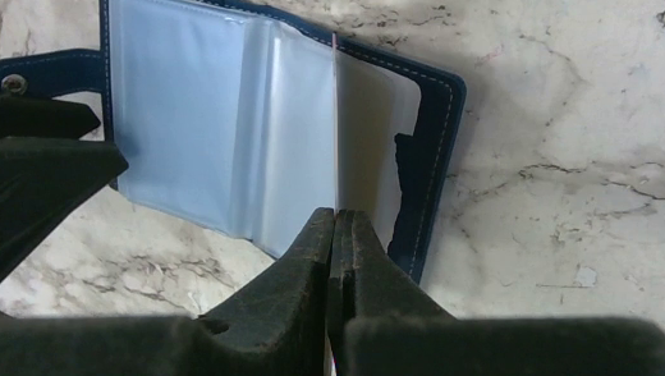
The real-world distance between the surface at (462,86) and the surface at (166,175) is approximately 135 millimetres.
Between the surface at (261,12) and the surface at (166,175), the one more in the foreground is the surface at (261,12).
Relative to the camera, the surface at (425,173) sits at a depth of 188 millimetres.
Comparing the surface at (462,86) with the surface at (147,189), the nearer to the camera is the surface at (462,86).
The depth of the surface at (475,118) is 176 millimetres.
